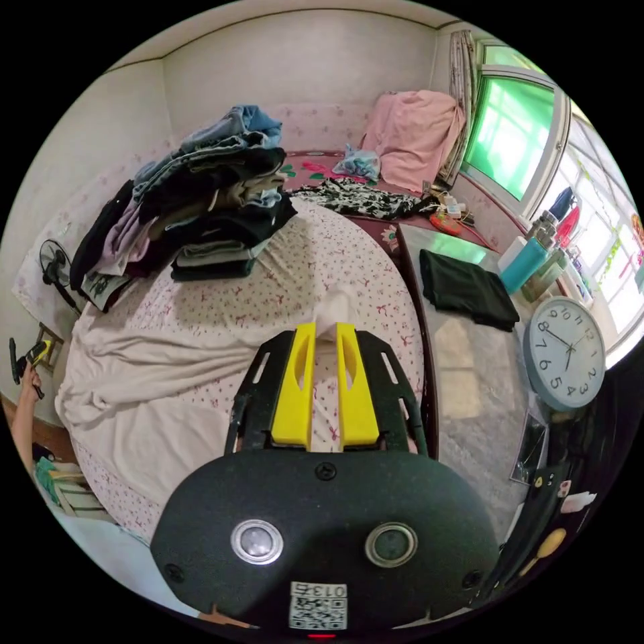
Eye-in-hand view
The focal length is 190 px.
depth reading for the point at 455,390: 263 millimetres
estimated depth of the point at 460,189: 788 millimetres
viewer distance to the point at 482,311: 317 millimetres
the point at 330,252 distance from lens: 446 millimetres
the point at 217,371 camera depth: 296 millimetres
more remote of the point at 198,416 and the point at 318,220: the point at 318,220
